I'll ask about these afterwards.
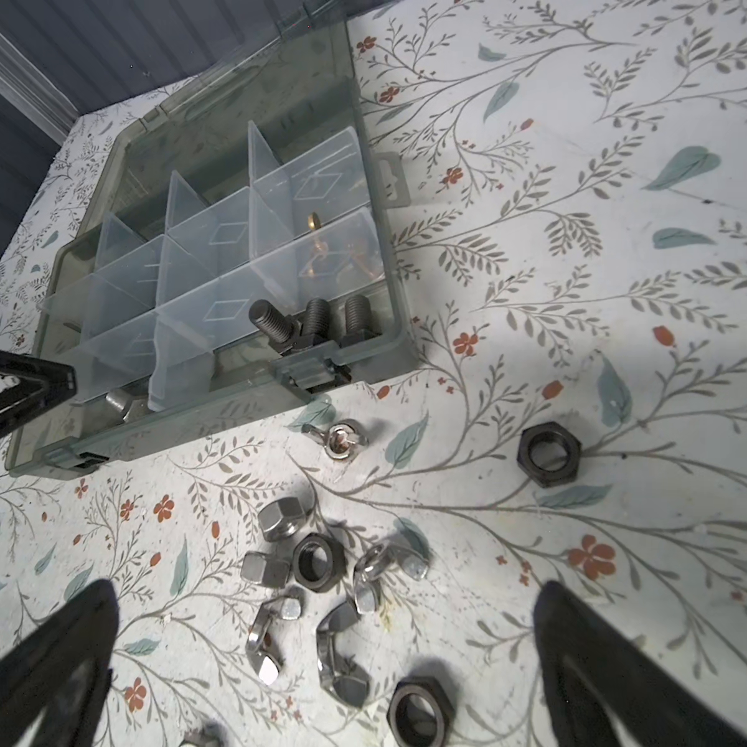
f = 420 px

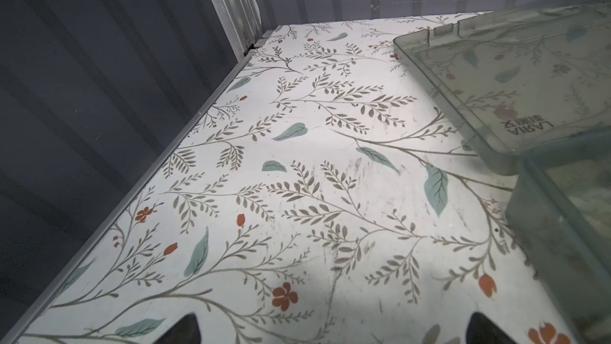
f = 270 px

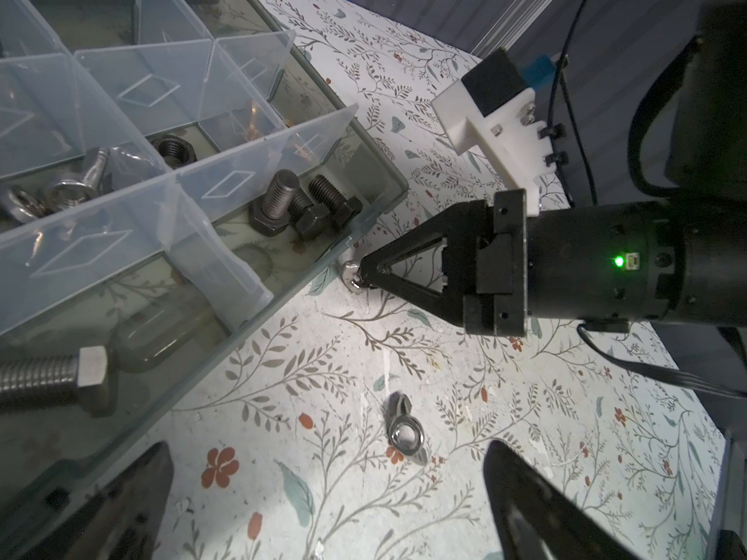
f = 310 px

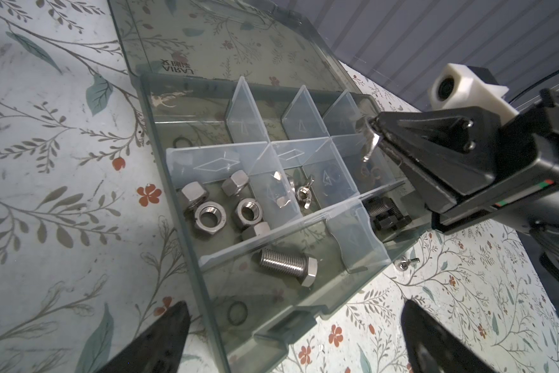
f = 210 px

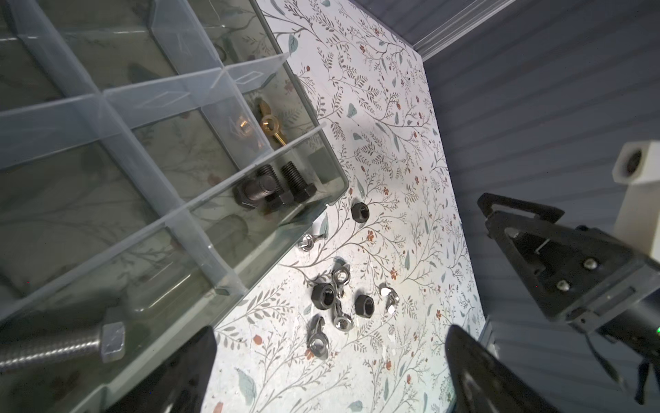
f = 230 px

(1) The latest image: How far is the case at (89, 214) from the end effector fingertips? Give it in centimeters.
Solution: 16 centimeters
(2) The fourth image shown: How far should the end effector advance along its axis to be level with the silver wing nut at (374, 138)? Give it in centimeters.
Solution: 9 centimeters
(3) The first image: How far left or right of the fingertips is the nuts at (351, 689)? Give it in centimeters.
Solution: 1 centimeter right
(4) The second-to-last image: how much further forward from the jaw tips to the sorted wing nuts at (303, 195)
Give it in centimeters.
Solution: 15 centimeters
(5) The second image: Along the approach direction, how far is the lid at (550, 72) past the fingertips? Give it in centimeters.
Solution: 18 centimeters
